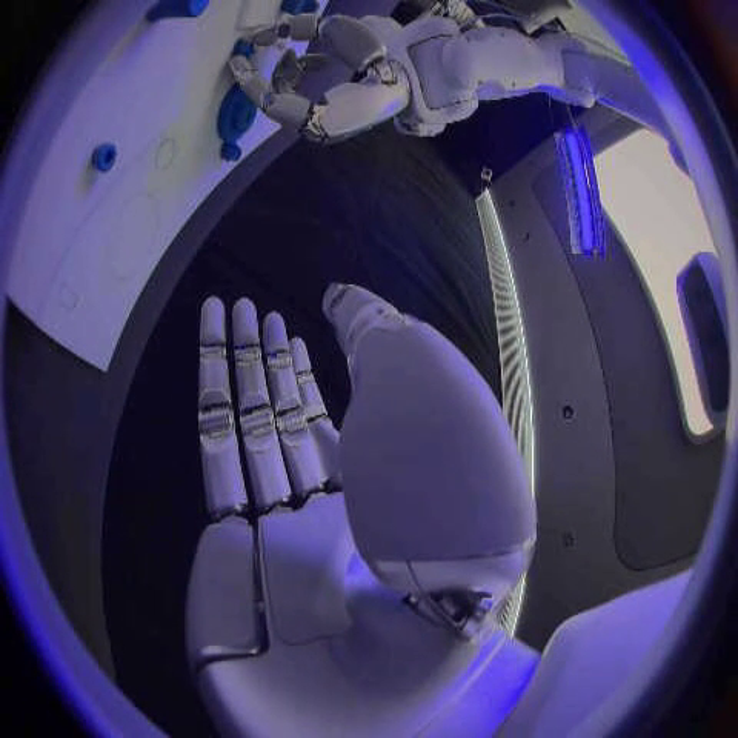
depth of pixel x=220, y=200 224 millimetres
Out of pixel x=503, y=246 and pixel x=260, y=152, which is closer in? pixel x=260, y=152
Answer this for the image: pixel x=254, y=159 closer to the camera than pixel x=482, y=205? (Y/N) Y
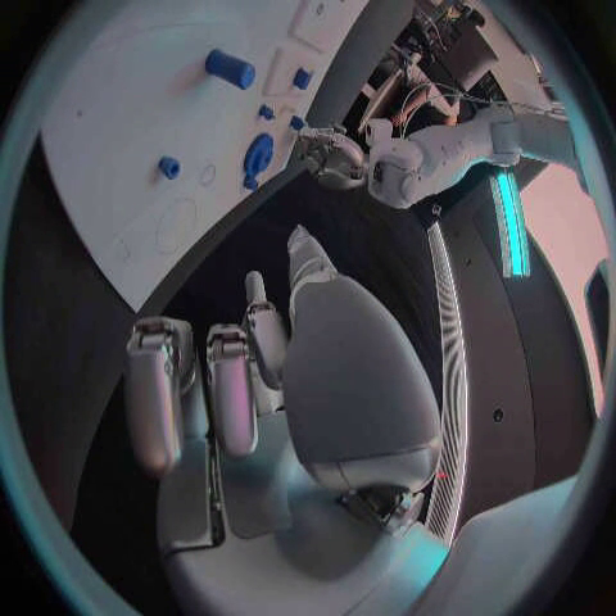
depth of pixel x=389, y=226 1625 millimetres
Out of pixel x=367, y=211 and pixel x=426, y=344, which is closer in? pixel x=426, y=344
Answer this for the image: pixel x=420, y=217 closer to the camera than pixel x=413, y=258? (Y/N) N
